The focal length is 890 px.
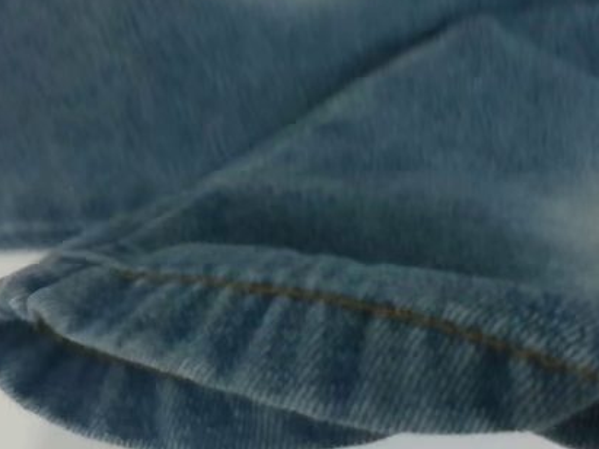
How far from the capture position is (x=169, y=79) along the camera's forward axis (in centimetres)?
26.2

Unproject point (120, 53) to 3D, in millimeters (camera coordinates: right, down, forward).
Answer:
(-51, -49, 261)

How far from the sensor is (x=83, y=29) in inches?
10.25

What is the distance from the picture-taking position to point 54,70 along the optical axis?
0.260m

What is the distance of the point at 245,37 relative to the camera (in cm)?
26.3

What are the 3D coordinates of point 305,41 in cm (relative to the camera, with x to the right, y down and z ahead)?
(0.2, -5.4, 26.4)

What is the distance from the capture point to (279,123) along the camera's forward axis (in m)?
0.264

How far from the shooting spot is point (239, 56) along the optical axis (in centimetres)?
26.3

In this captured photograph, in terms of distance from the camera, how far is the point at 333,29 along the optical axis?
265 mm

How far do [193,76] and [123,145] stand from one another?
2.8cm

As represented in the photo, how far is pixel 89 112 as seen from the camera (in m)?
0.261

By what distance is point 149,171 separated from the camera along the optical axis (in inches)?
10.25

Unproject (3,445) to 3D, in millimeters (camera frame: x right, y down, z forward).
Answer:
(-84, 63, 260)
